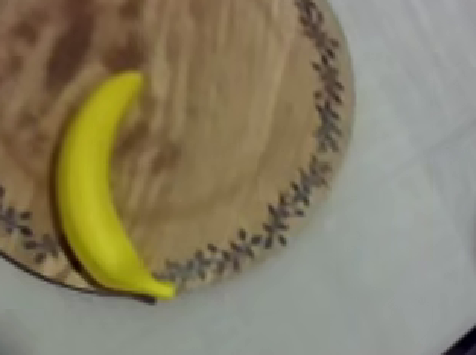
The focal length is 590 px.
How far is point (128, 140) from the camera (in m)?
0.399
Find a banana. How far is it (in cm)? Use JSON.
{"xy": [93, 226], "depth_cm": 35.7}
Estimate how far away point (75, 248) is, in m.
0.362
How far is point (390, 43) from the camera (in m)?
0.445
